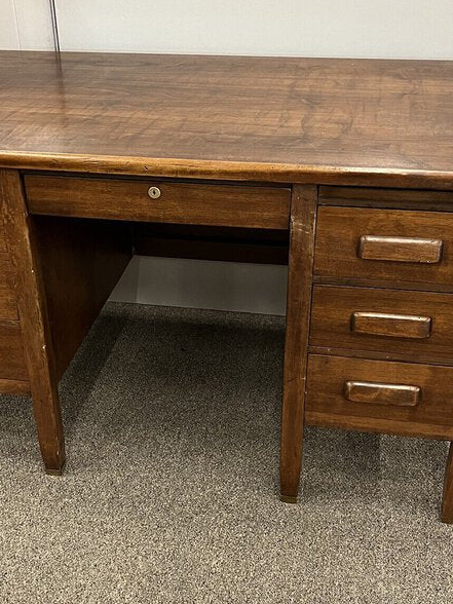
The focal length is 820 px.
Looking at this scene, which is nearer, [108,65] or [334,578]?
[334,578]

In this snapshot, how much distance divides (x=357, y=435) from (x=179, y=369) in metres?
0.47

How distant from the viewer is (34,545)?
1.48 metres

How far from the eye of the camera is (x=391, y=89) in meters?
1.56

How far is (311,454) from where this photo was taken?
5.64 feet

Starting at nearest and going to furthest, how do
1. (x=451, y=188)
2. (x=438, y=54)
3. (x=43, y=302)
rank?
(x=451, y=188), (x=43, y=302), (x=438, y=54)

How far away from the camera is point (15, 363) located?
5.03 ft

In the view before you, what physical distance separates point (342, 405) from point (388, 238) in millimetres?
333

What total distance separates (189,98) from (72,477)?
78 centimetres

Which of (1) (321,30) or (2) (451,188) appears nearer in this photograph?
(2) (451,188)

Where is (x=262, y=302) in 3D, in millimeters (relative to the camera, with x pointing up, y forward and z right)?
(-2, 2195, 95)

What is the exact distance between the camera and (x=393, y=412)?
1440 millimetres

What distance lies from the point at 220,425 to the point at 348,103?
0.74 m

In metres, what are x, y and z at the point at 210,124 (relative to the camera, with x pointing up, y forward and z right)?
(0.30, 1.40, -0.03)

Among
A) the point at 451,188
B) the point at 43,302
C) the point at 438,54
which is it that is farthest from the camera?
the point at 438,54

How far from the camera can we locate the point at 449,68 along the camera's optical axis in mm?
1691

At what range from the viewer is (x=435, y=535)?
1520 mm

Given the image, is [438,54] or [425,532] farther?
[438,54]

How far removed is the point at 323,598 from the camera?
54.6 inches

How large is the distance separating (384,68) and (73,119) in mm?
665

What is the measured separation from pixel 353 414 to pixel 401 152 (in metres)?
0.47

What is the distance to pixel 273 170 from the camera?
1.24m

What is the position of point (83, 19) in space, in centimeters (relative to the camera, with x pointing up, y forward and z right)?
(66, 191, -33)
